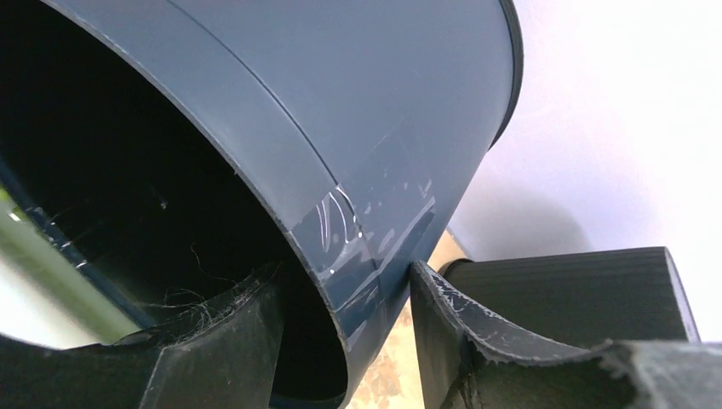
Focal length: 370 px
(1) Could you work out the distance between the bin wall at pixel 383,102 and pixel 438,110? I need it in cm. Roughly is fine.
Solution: 3 cm
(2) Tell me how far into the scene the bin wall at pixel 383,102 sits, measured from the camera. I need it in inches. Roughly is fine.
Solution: 5 in
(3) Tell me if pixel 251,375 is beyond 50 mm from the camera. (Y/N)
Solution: Y
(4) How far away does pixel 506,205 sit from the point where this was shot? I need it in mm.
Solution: 563 mm
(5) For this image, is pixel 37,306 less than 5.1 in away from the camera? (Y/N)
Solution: N
